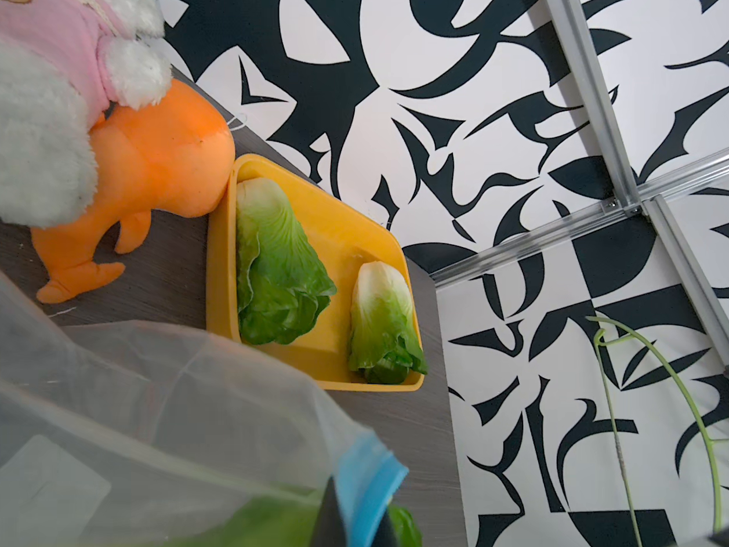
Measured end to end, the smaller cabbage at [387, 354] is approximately 17 cm.
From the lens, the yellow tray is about 62 cm away.
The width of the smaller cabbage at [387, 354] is 9 cm.
